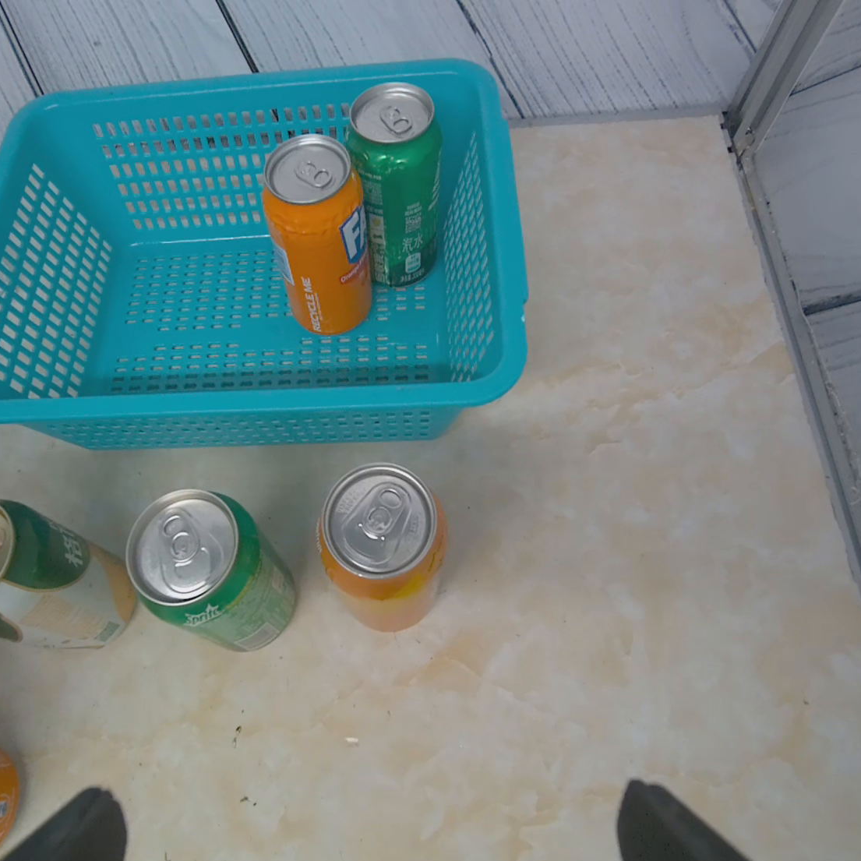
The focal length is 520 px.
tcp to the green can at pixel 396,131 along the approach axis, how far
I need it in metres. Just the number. 0.325
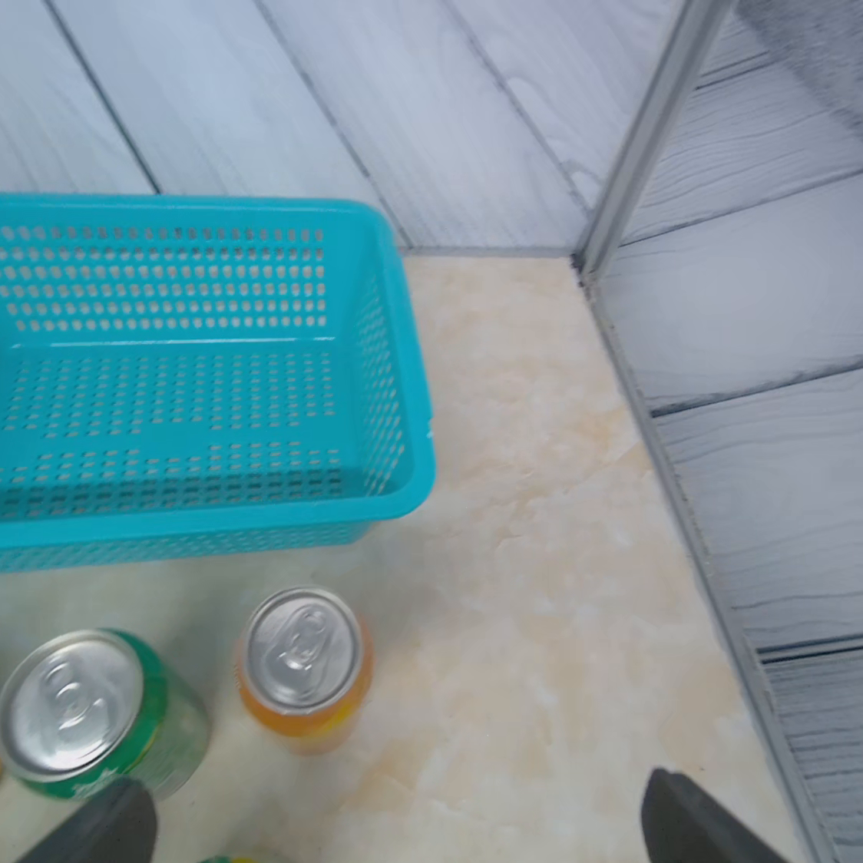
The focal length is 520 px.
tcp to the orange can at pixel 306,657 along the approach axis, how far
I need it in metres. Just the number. 0.107
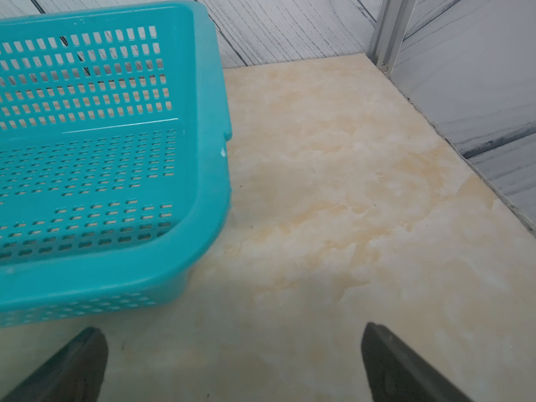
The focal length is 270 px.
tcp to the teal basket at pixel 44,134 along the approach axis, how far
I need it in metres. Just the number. 0.217
